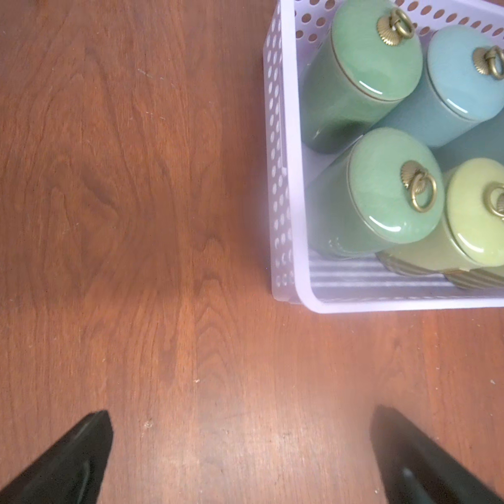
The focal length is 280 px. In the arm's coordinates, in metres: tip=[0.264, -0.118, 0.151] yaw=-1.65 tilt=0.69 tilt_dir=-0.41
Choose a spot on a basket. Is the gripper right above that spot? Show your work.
Basket: pixel (332, 286)
Going straight down, the gripper lands at: (200, 355)
Offset right in the picture ≈ 0.123 m
Offset up in the picture ≈ 0.054 m
Picture right, in the arm's axes = (cos(yaw), sin(yaw)) = (cos(-1.65), sin(-1.65)) = (-0.079, -0.997)
Picture up, in the arm's axes = (-sin(yaw), cos(yaw)) = (0.997, -0.079)
Move = offset right × picture right + offset up × picture up = 0.123 × (-0.079, -0.997) + 0.054 × (0.997, -0.079) = (0.044, -0.127) m
Goal = tip + move = (0.264, -0.118) + (0.044, -0.127) = (0.308, -0.245) m
Distance to move = √(0.044² + (-0.127)²) = 0.134 m
Lined up (within 0.02 m)? 0.134 ≥ 0.02, so no
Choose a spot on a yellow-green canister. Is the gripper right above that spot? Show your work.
Yellow-green canister: pixel (478, 237)
Going straight down, the gripper lands at: (200, 355)
Offset right in the picture ≈ 0.188 m
Offset up in the picture ≈ 0.081 m
Picture right, in the arm's axes = (cos(yaw), sin(yaw)) = (cos(-1.65), sin(-1.65)) = (-0.079, -0.997)
Picture up, in the arm's axes = (-sin(yaw), cos(yaw)) = (0.997, -0.079)
Move = offset right × picture right + offset up × picture up = 0.188 × (-0.079, -0.997) + 0.081 × (0.997, -0.079) = (0.066, -0.194) m
Goal = tip + move = (0.264, -0.118) + (0.066, -0.194) = (0.330, -0.312) m
Distance to move = √(0.066² + (-0.194)²) = 0.205 m
Lined up (within 0.02 m)? 0.205 ≥ 0.02, so no
